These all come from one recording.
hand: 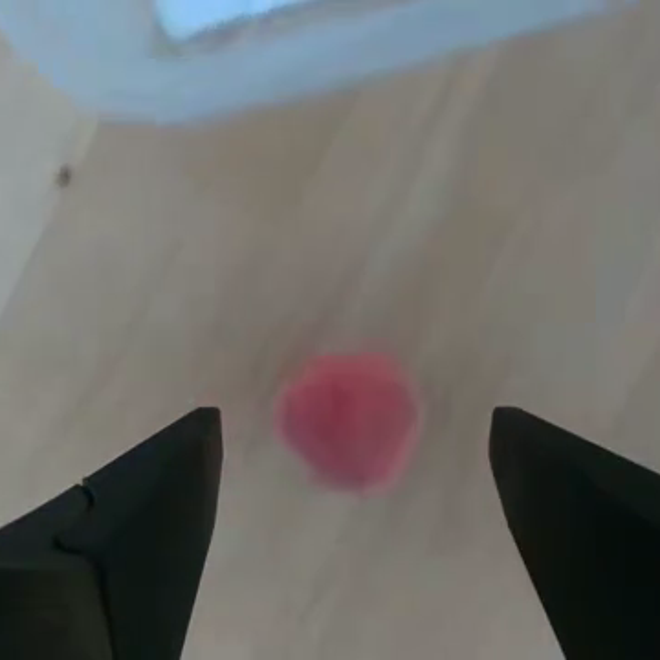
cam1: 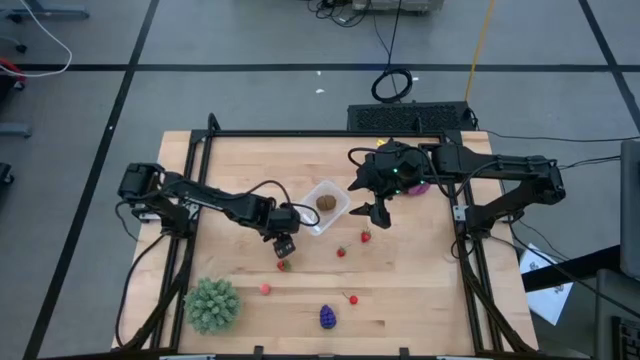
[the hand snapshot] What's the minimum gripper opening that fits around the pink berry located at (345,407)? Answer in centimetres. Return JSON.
{"estimate_cm": 3.4}
